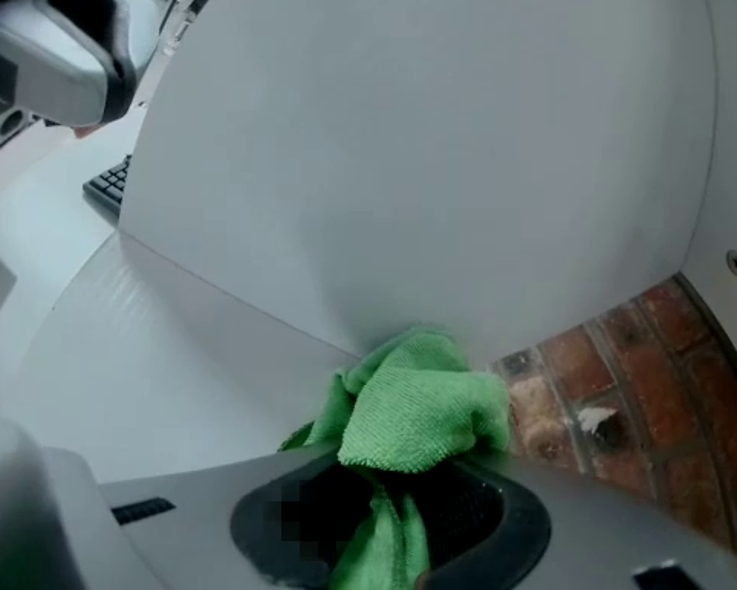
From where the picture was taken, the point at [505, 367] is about 0.223 metres away.
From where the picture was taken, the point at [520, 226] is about 0.082 metres away.
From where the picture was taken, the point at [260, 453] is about 0.078 metres away.
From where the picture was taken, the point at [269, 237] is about 0.088 metres away.
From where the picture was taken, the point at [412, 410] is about 0.070 metres away.
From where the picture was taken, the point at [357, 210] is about 0.081 metres away.
